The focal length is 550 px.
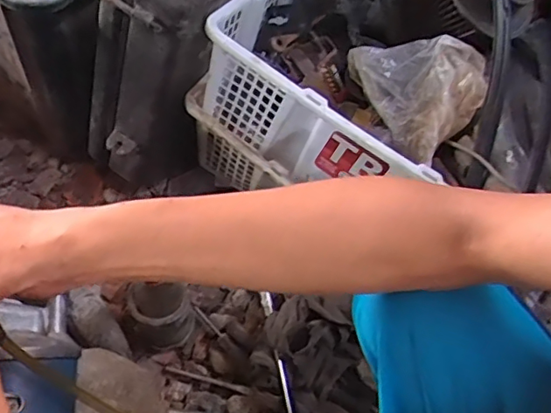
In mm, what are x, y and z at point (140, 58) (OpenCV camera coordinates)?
(-162, -177, 660)

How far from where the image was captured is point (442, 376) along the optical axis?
1.272 feet

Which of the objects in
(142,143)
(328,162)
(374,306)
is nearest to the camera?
(374,306)

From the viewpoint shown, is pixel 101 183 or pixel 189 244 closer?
pixel 189 244

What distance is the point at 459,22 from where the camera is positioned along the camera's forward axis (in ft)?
2.278

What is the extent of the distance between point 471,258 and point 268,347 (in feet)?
1.461

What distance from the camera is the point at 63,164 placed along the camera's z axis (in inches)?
37.68

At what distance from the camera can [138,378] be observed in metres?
0.616

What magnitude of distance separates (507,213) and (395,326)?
11.2 cm

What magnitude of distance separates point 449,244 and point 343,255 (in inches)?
2.63

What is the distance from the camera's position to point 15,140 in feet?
3.150

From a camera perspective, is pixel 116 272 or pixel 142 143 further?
pixel 142 143

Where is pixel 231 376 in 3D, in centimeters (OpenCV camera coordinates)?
(-6.3, 24.3, 78.3)

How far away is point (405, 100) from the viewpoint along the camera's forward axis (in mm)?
673

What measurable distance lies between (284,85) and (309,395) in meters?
0.406

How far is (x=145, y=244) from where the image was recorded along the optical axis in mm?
304

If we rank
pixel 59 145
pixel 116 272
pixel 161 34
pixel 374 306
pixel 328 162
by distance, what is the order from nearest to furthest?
1. pixel 116 272
2. pixel 374 306
3. pixel 161 34
4. pixel 328 162
5. pixel 59 145

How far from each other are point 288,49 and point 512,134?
317 millimetres

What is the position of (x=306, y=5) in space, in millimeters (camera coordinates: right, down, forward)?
(44, -285, 778)

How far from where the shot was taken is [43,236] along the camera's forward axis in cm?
28.5

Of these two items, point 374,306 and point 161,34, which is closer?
point 374,306

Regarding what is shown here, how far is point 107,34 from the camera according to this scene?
0.675 metres

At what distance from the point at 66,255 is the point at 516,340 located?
0.316 m
